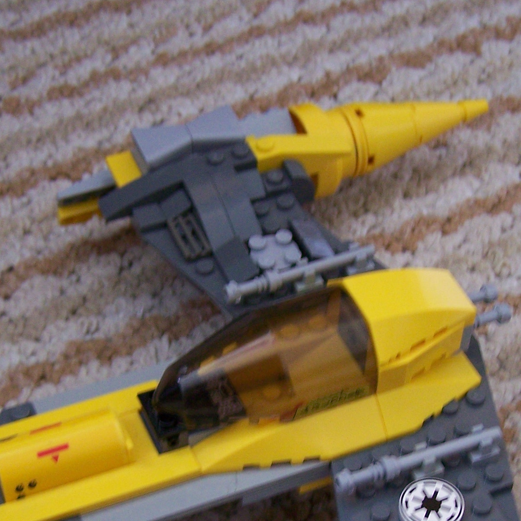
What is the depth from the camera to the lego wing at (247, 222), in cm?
41.6
